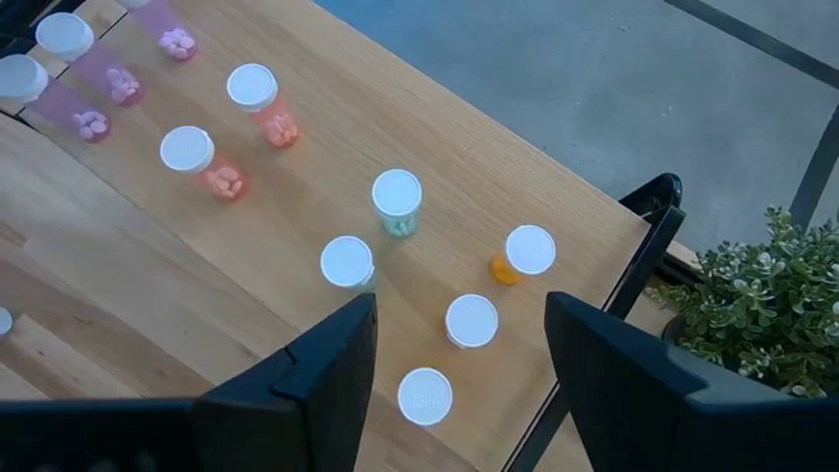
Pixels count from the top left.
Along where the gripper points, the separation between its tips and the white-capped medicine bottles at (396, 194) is 12.2 cm.
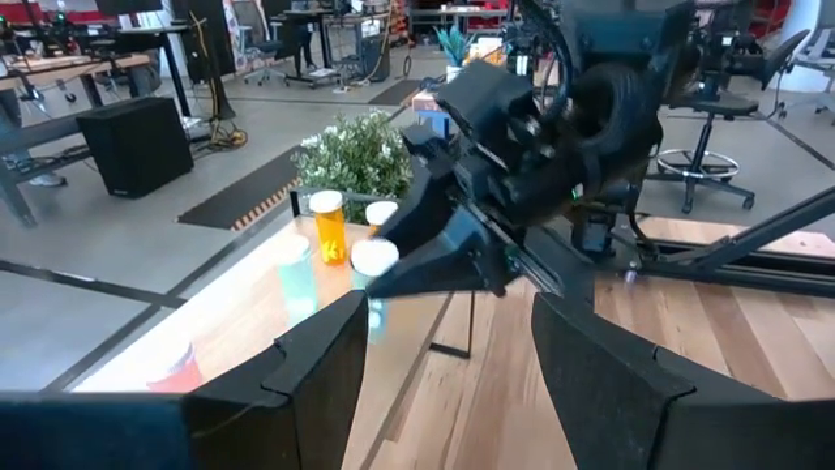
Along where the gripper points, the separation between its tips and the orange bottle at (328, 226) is 24.6 cm.
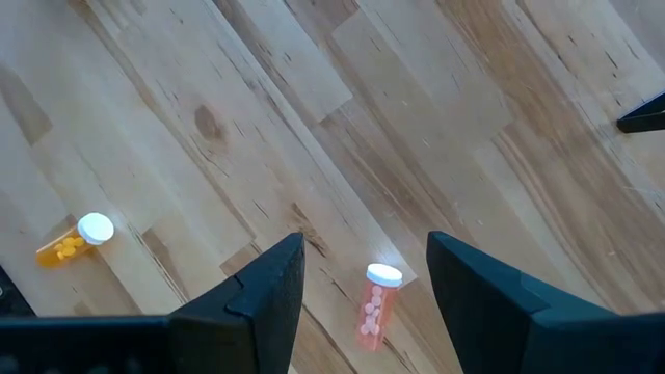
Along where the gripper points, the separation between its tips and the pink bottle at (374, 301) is 12.2 cm.
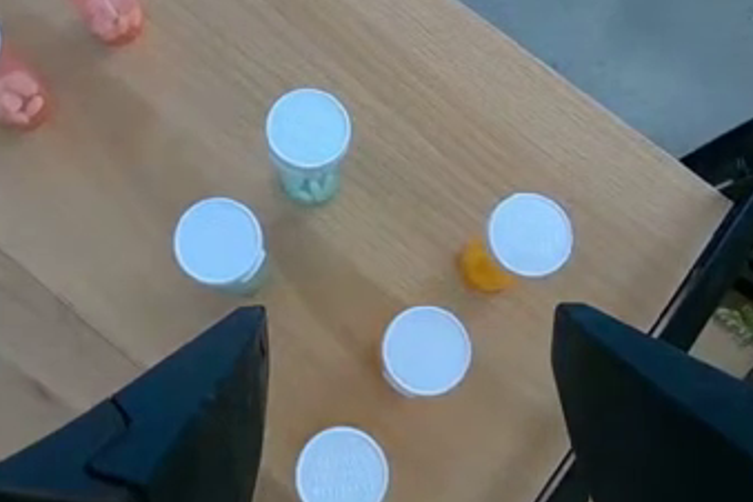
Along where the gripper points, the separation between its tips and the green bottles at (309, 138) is 12.2 cm.
